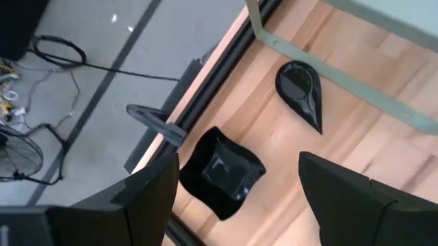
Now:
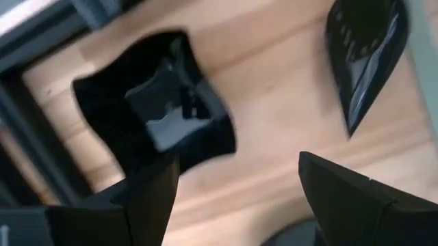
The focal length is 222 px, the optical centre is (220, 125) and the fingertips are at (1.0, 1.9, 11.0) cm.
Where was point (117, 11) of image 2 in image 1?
[186, 134]
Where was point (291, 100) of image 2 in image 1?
[285, 132]
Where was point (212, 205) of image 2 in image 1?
[278, 222]
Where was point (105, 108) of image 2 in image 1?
[196, 182]
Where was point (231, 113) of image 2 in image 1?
[258, 155]
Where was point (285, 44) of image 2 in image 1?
[267, 107]
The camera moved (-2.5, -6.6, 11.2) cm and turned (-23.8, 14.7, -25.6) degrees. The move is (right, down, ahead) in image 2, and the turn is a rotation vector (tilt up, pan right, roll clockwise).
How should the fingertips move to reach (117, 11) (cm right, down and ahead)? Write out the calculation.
Match in image 1: (186, 134)
Lens distortion: small
Corrected for the turn = (186, 134) rotated by (23.8, -14.7, 25.6) degrees = (141, 4)
Disparity in x = 141 − 117 = 24 px
Pixels from centre = 141 − 220 = -79 px
Depth = (focal length × move right − pixels from centre × move ahead) / disparity = (222 × (-2.5) − (-79) × 11.2) / 24 = (-555 − (-884.8)) / 24 = 329.8 / 24 = 13.7 cm
Right of the camera = (x − centre x) × depth / focal length = (117 − 220) × 13.7 / 222 = -6.4 cm
Down from the camera = (y − centre y) × depth / focal length = (11 − 125) × 13.7 / 222 = -7.0 cm
Offset = (right, down, depth) − fingertips = (-6.4, -7.0, 13.7) − (1.0, 1.9, 11.0) = (-7.4, -8.9, 2.7) cm
Between the fingers? no
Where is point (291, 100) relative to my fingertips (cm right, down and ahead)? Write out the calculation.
Match in image 1: (285, 132)
Lens distortion: small
Corrected for the turn = (285, 132) rotated by (23.8, -14.7, 25.6) degrees = (241, 56)
Disparity in x = 241 − 291 = -50 px
Pixels from centre = 241 − 220 = 21 px
Depth = (focal length × move right − pixels from centre × move ahead) / disparity = (222 × (-2.5) − 21 × 11.2) / (-50) = (-555 − 235.2) / (-50) = -790.2 / (-50) = 15.8 cm
Right of the camera = (x − centre x) × depth / focal length = (291 − 220) × 15.8 / 222 = 5.1 cm
Down from the camera = (y − centre y) × depth / focal length = (100 − 125) × 15.8 / 222 = -1.8 cm
Offset = (right, down, depth) − fingertips = (5.1, -1.8, 15.8) − (1.0, 1.9, 11.0) = (4.1, -3.7, 4.8) cm
Between the fingers? no
